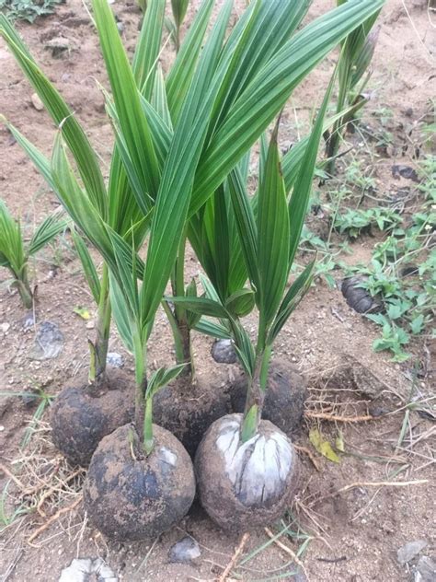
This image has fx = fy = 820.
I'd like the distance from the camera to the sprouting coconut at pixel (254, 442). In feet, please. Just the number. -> 4.5
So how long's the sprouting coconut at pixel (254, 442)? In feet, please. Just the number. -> 2.4
